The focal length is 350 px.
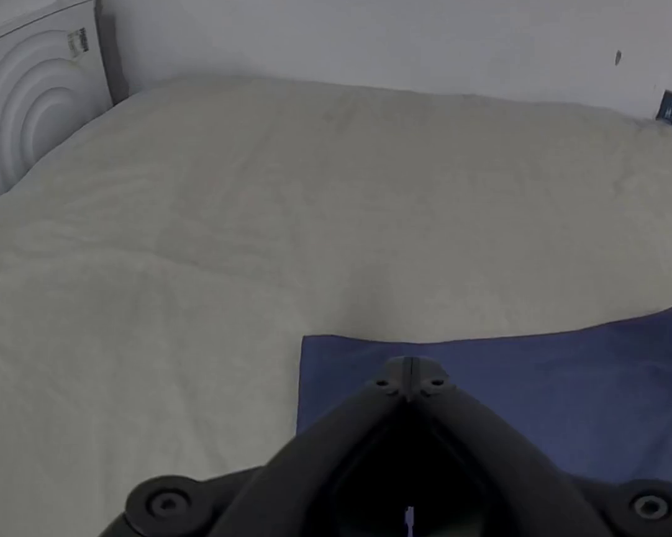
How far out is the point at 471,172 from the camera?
52.6 cm

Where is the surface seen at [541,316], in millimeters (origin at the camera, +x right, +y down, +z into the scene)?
(214, 59, 332)

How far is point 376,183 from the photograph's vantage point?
1.670 ft

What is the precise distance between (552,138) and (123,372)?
826 mm

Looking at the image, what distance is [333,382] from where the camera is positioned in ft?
1.005

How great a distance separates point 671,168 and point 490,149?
0.459 meters

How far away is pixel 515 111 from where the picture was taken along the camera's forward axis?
0.708m

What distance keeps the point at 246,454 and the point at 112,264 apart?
0.294 metres

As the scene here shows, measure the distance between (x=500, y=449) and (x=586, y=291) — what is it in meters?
0.381

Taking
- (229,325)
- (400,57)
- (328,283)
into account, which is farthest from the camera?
(400,57)

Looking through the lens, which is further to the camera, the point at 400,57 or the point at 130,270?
the point at 400,57

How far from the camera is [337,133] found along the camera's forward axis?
63.1cm

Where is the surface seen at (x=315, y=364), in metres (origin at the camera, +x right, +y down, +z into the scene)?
(-0.021, 0.088, 0.319)

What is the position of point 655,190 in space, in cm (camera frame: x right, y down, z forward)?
(59.8, -12.5, 46.2)

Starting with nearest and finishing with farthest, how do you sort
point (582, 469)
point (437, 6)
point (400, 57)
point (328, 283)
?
1. point (582, 469)
2. point (328, 283)
3. point (437, 6)
4. point (400, 57)

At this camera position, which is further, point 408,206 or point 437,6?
point 437,6

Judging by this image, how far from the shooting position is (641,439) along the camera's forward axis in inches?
8.63

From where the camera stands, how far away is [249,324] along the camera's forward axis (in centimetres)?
35.2

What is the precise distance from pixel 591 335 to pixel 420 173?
0.349 m

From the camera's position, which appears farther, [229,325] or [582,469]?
[229,325]

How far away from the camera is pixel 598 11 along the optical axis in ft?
1.871

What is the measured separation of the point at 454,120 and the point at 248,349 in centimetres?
61.4

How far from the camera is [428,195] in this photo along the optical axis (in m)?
0.484
